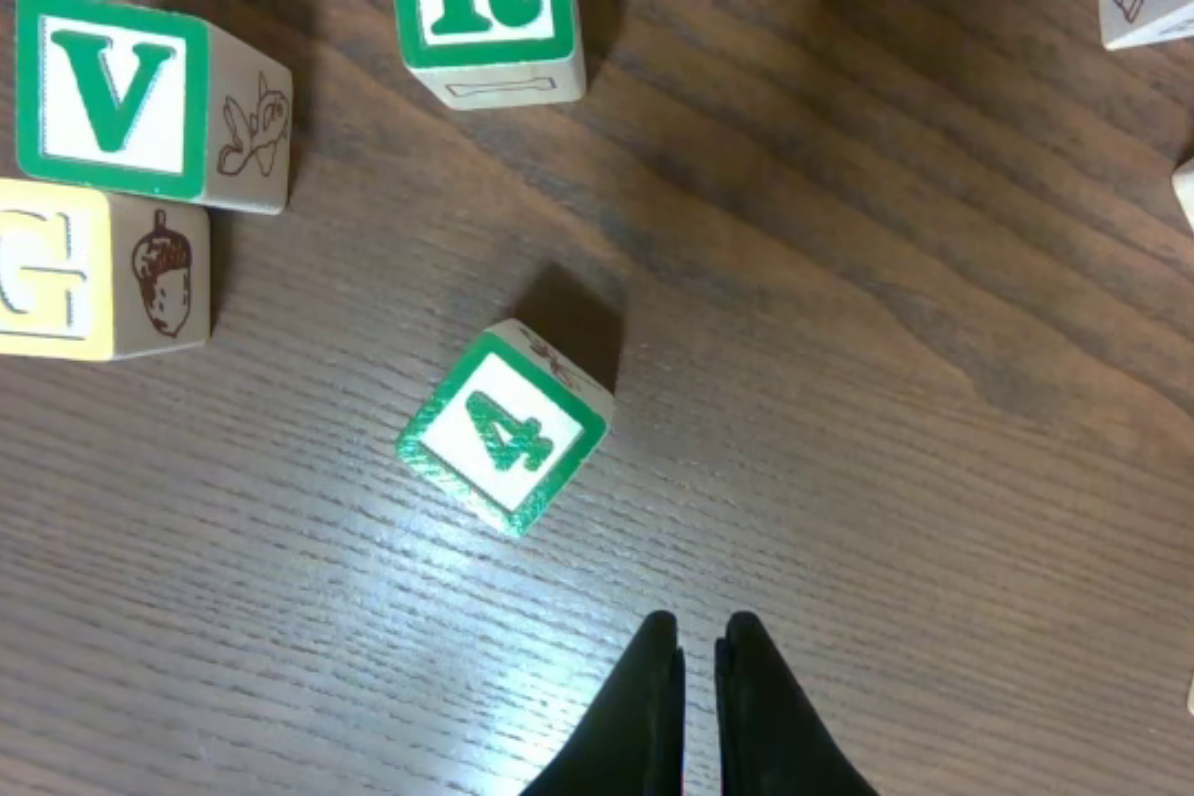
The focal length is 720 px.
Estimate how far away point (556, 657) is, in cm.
17.5
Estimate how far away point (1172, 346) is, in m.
0.17
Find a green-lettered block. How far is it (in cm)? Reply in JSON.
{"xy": [505, 432], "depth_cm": 13.4}
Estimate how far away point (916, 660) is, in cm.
18.3
